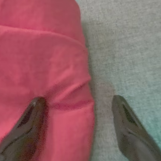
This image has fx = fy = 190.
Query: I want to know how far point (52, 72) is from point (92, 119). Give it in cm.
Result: 3.4 centimetres
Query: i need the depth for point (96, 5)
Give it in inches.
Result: 6.3 inches
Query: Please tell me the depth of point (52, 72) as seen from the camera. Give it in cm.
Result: 10.4 centimetres
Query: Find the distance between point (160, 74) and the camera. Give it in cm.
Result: 10.7 centimetres
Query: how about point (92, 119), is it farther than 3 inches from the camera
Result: yes
